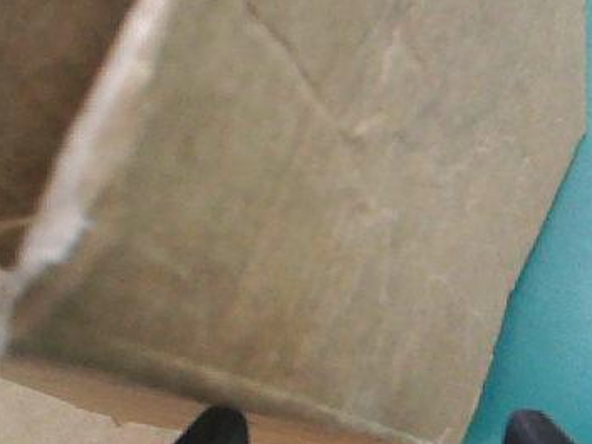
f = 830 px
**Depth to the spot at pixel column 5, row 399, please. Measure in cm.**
29.2

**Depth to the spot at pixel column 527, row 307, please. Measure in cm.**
23.4

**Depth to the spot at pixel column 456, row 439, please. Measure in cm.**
22.4

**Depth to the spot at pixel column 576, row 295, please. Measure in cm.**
22.9

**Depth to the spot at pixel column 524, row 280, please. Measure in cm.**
23.6

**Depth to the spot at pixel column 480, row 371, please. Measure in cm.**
22.5

